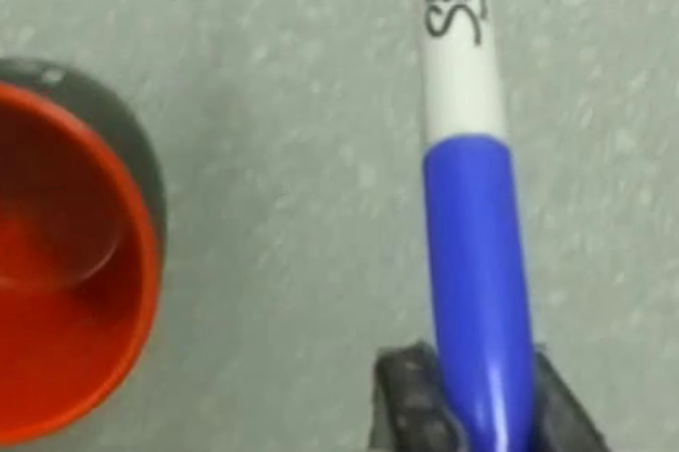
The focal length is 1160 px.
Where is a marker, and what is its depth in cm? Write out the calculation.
Position in the image: (470, 169)
Endpoints: (425, 125), (505, 116)
Apparent size = √((505 - 425)² + (125 - 116)²) = 81 px
Real size ≈ 1.2 cm
Depth = focal length × real size / apparent size = 1160 × 1.2 / 81 = 17.2 cm
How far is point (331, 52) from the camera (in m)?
0.34
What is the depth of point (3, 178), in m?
0.34
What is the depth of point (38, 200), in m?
0.34
